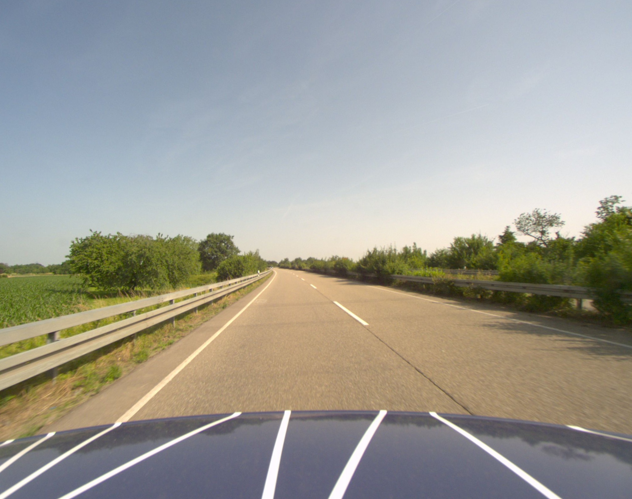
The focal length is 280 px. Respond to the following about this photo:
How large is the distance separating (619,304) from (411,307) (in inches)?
198

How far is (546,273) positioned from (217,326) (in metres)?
9.65

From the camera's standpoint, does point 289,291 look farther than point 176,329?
Yes

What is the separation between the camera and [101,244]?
32.5 m

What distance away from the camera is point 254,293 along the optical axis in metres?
17.7

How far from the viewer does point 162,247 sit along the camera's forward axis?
3303cm

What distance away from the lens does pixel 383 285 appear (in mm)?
21372

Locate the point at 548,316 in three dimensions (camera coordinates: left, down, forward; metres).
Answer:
(-6.49, 1.92, 8.59)

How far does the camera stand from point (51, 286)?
131 feet

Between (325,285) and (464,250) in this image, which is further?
(464,250)

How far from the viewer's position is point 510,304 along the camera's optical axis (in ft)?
33.4

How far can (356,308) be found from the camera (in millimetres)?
10812

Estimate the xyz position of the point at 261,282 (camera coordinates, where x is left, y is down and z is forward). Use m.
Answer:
(6.03, 3.61, 29.60)

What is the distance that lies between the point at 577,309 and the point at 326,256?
163 feet

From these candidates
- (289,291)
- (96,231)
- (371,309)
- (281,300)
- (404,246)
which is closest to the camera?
(371,309)

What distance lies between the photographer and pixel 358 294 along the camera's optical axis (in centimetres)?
1593

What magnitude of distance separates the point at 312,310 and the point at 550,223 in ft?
150

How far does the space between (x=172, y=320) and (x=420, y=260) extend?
1909 inches

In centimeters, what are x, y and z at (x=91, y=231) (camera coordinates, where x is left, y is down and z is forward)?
(2841, -226, 3303)

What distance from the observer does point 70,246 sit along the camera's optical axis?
104 ft

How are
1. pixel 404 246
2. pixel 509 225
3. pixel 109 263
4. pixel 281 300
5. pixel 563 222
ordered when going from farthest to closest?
1. pixel 404 246
2. pixel 509 225
3. pixel 563 222
4. pixel 109 263
5. pixel 281 300

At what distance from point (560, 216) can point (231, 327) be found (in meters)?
52.3

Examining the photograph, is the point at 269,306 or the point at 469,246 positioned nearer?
the point at 269,306
